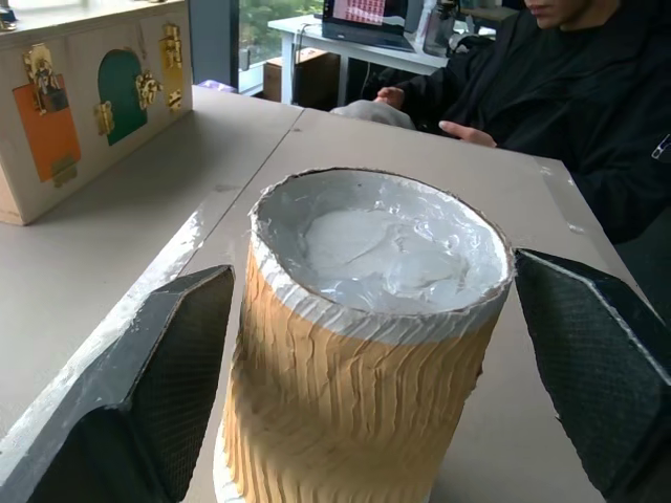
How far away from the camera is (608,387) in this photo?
6.5 centimetres

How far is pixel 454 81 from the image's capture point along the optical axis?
40.71 inches

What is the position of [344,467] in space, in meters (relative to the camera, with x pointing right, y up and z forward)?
(0.002, -0.042, 0.081)

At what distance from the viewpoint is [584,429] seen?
0.233 feet

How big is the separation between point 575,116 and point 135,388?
89.0cm

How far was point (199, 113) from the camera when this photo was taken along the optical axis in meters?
0.53

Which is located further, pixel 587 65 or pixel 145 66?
pixel 587 65

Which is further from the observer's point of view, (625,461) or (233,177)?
(233,177)

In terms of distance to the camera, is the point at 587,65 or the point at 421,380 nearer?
the point at 421,380

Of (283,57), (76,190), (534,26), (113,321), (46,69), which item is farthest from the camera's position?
(283,57)

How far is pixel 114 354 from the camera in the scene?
62mm

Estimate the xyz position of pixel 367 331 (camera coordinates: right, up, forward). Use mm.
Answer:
(5, -13, 67)

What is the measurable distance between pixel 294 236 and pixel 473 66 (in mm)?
1091

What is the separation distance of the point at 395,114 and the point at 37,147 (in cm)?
55.2

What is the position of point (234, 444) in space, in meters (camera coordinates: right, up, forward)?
(-0.024, -0.046, 0.100)

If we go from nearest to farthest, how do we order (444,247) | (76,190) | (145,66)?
(444,247) → (76,190) → (145,66)

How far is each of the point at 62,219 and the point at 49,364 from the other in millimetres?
144

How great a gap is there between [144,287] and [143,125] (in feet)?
0.75

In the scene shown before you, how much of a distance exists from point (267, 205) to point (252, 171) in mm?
355

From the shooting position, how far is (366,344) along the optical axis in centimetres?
6.8

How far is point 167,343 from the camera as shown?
0.07 metres

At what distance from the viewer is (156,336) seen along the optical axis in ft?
0.21

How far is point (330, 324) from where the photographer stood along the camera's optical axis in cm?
6.8
